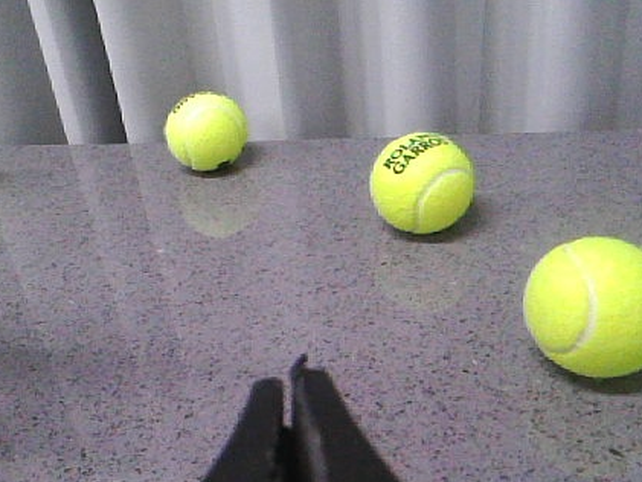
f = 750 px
Input: What distance separates point (603, 134) from the camera? Answer in cm. Return JSON.
Output: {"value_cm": 63.2}
Input: What distance separates point (264, 66) from the camera? Answer in cm. Return JSON.
Output: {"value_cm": 66.9}
Input: What distance separates point (310, 109) from the camera? Answer in cm. Return JSON.
Output: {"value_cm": 69.9}
Input: What distance separates point (403, 279) from the camera? Answer in cm. Return JSON.
Output: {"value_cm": 47.0}
